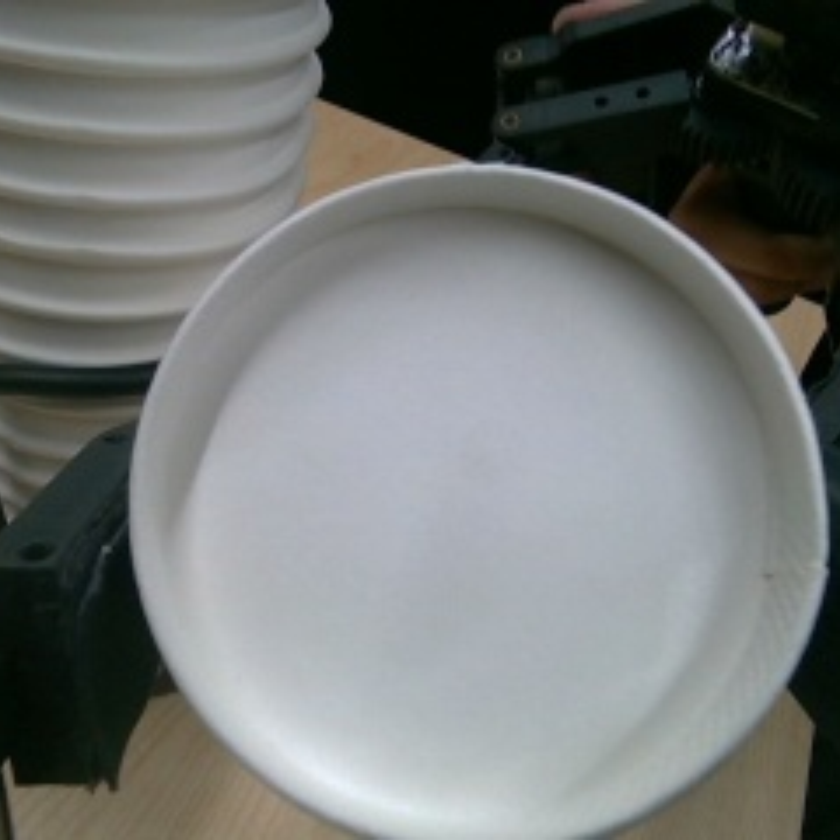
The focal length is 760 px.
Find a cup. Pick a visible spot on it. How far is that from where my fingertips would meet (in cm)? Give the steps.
Where the fingertips would meet: pixel (432, 470), depth ≈ 11.4 cm
Cup: pixel (484, 509), depth ≈ 7.5 cm
Forward = object depth − fingertip depth = 7.5 − 11.4 = -3.9 cm
Right of the fingertips ≈ 0.2 cm
Down from the fingertips ≈ 0.1 cm
Total distance = √(forward² + right² + down²) = √((-3.9)² + 0.2² + 0.1²) = 3.9 cm
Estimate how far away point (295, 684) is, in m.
0.074
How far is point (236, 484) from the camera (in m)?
0.078
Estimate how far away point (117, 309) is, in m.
0.150
